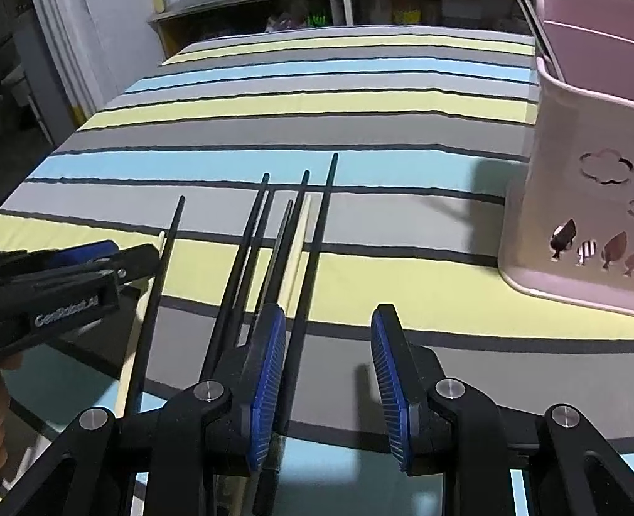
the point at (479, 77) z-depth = 0.347 metres
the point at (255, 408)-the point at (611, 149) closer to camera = the point at (255, 408)
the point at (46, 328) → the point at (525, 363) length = 0.197 metres
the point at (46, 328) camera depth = 0.117 metres
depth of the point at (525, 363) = 0.152 metres
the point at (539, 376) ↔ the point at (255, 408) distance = 0.132 metres
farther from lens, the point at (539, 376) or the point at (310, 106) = the point at (310, 106)
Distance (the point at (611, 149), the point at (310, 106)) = 0.279 metres
